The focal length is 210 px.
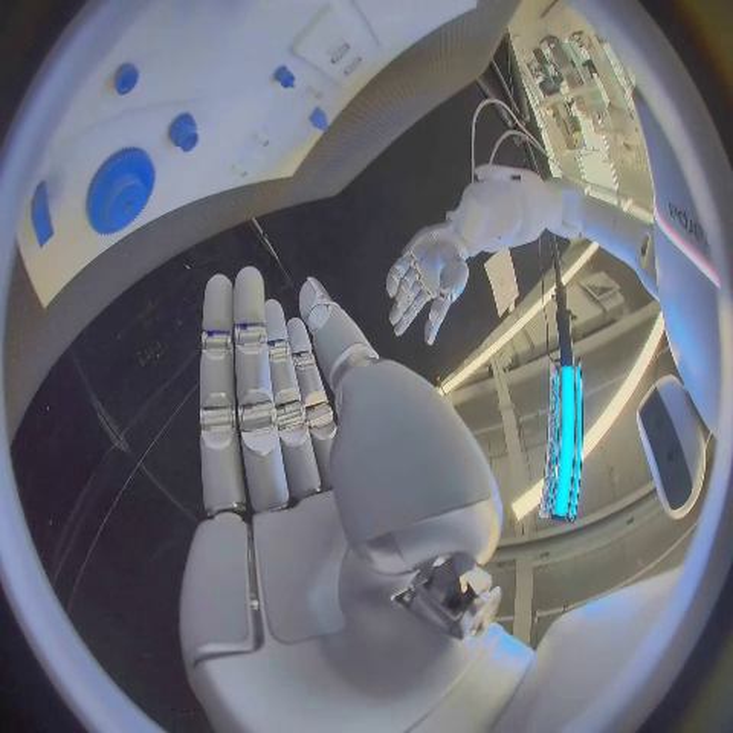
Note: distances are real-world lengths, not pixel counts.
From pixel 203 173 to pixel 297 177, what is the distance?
25.6 centimetres

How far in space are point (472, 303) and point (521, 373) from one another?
100.25 inches

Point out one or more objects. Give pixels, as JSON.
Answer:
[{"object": "disc", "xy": [121, 187]}]

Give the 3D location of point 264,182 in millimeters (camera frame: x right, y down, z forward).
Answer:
(-164, -255, 282)

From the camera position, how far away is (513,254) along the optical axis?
3.181 feet

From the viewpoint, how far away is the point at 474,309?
3.572ft

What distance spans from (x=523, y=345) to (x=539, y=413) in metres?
1.04

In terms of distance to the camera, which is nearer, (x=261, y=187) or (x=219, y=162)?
(x=219, y=162)

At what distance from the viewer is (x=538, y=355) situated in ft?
8.29

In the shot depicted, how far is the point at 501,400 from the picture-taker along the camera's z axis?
2.29 m

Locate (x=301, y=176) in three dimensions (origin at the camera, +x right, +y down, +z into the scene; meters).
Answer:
(-0.125, -0.329, 0.366)

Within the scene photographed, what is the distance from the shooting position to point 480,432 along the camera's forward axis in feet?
9.19

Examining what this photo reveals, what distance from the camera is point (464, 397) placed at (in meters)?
3.05

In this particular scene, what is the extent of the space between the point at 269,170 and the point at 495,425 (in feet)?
11.03

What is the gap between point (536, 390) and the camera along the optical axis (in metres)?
2.33

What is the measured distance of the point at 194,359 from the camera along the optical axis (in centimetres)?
62.6

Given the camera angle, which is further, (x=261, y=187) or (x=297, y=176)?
(x=297, y=176)

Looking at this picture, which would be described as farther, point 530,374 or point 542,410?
point 530,374
